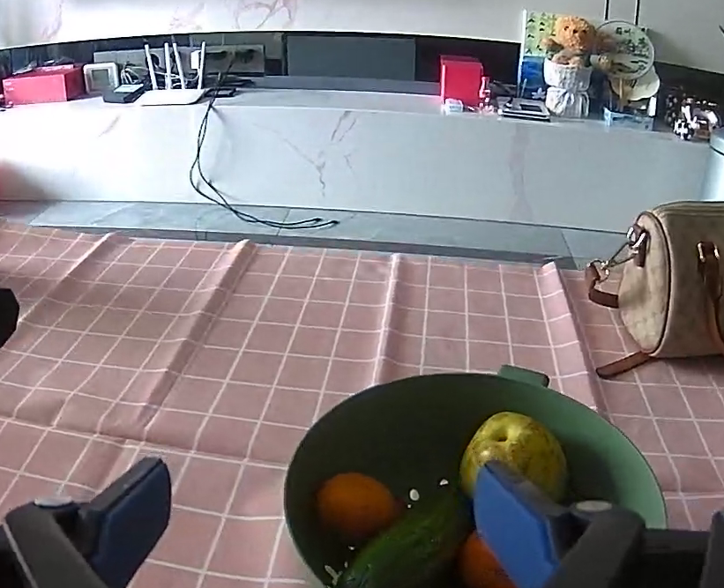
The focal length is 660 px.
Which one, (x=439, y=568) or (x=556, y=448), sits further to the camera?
(x=556, y=448)

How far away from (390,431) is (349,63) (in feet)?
5.921

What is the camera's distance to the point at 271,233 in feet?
5.819

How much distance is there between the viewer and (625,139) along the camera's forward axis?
1.742 metres

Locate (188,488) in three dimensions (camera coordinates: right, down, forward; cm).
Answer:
(-11.3, 12.8, 41.0)

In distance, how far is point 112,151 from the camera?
188.8 cm

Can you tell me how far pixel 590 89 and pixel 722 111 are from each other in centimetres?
43.1

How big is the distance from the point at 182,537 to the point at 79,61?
2.101 metres

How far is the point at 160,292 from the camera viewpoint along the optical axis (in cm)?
64.1

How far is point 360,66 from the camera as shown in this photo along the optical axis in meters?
2.005

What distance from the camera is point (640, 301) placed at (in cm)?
56.1

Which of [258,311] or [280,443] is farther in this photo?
[258,311]

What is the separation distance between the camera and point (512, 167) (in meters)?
1.811

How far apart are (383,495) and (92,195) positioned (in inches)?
74.06

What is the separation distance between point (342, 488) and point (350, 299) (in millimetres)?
319

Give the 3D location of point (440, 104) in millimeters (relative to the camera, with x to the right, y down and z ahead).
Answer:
(230, -549, 1858)

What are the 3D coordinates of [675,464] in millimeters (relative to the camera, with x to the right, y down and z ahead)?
(232, 123, 438)

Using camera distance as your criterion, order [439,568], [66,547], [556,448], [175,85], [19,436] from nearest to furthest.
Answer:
1. [66,547]
2. [439,568]
3. [556,448]
4. [19,436]
5. [175,85]

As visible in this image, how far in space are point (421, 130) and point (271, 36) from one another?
60.3 centimetres

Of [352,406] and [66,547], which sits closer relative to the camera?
[66,547]

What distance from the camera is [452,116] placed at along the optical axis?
5.785 feet

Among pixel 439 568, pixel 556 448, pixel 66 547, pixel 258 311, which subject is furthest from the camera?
pixel 258 311

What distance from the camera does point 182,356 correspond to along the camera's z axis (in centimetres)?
54.1
